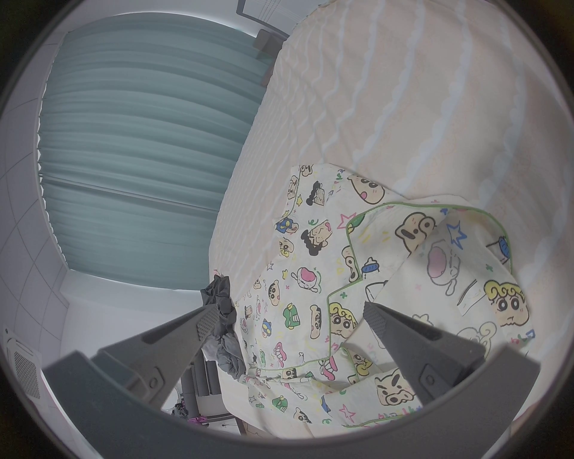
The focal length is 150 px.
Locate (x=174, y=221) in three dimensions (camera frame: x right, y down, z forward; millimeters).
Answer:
(-1251, -88, 1499)

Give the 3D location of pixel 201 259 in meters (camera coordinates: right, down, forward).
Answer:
(-1.179, 0.417, 1.971)

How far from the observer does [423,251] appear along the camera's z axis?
4.70 inches

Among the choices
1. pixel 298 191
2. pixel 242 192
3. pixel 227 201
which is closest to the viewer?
pixel 298 191

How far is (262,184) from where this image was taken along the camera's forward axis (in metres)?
0.512

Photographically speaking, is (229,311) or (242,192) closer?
(229,311)

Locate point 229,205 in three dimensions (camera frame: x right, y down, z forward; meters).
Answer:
(-0.375, -0.158, 0.978)

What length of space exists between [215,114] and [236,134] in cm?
25.6

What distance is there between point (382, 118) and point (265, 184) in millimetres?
379

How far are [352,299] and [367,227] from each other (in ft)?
0.280

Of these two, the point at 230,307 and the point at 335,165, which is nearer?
the point at 335,165

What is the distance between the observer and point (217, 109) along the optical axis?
104.8 centimetres

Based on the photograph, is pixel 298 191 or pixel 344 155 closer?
pixel 344 155

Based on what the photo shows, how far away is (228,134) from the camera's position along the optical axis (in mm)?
1217

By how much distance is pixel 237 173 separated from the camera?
3.190ft

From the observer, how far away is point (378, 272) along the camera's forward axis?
14.8 centimetres

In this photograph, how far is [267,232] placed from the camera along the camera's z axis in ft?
1.349

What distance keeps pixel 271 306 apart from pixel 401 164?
1.127 ft

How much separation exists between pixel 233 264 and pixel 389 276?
0.625m

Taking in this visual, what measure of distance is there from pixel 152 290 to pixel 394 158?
3.037 metres

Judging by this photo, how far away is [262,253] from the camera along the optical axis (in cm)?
41.3

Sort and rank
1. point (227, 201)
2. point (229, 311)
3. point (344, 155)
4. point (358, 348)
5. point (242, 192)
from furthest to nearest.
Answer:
point (227, 201)
point (242, 192)
point (229, 311)
point (344, 155)
point (358, 348)

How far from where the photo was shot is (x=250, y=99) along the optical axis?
1.091 metres
